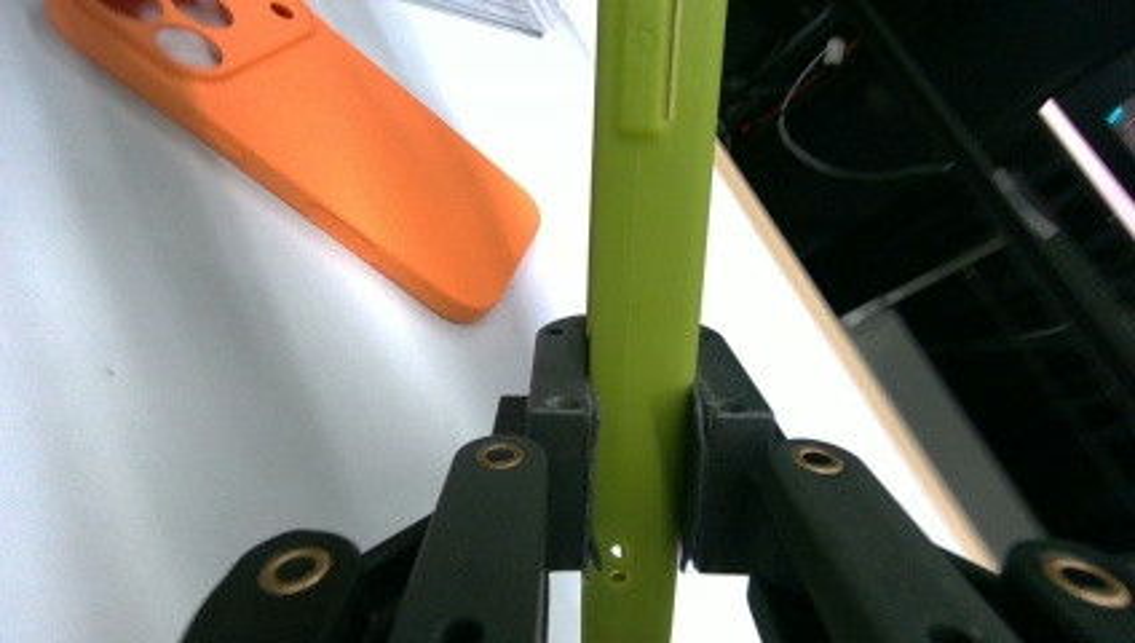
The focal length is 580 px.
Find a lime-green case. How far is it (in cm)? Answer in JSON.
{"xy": [659, 33], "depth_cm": 6.9}
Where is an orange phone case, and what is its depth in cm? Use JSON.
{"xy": [285, 100], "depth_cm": 18.6}
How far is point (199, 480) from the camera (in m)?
0.132
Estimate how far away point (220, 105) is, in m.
0.170
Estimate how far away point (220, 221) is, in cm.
16.6
